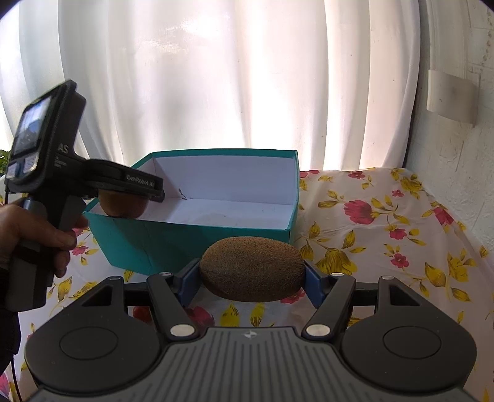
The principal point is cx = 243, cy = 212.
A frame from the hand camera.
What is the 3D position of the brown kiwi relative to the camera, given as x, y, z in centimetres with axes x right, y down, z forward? (0.1, 3.0, 11.3)
